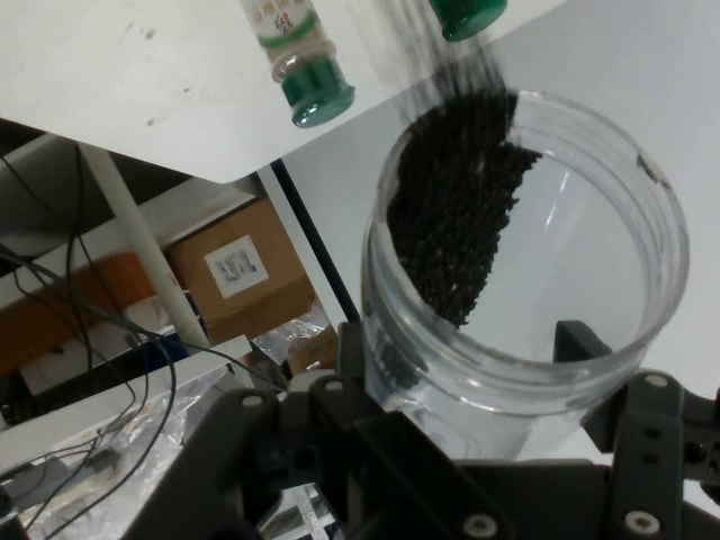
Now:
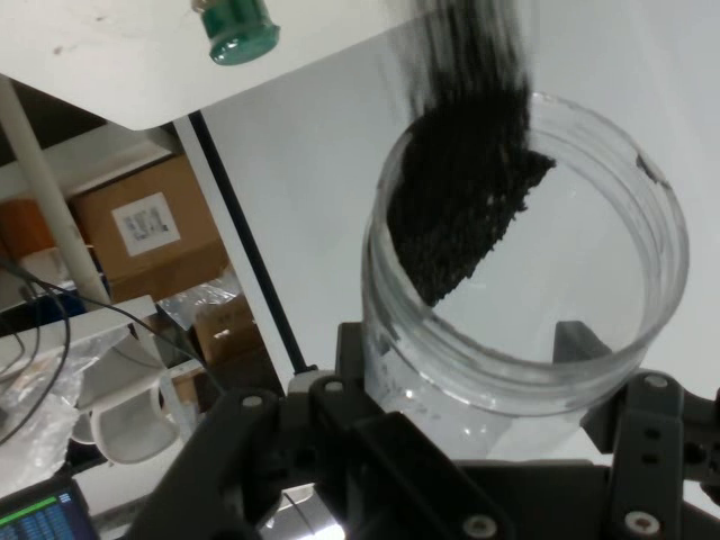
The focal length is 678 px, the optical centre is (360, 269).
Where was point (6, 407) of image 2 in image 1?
[118, 448]
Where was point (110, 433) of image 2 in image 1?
hidden
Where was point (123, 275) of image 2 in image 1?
[218, 316]
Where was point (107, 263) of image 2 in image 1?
[203, 306]
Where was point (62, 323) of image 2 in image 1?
[167, 369]
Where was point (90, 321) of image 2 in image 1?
[192, 364]
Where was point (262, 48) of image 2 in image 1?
[339, 109]
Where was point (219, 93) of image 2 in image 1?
[298, 141]
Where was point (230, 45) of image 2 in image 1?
[310, 110]
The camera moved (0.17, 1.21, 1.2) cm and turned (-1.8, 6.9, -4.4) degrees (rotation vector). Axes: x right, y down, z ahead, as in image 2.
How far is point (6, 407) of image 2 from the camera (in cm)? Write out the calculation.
In image 1: (118, 448)
Lens distortion: small
Corrected for the turn = (118, 448) rotated by (1.8, -6.9, 4.4) degrees = (11, 411)
Disparity in x = 11 − 6 = 5 px, too small to triangulate
Depth by eye ≈ 136.8 cm
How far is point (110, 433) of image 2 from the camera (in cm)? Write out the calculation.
In image 1: hidden, so can't triangulate
Depth by eye ≈ 233.3 cm
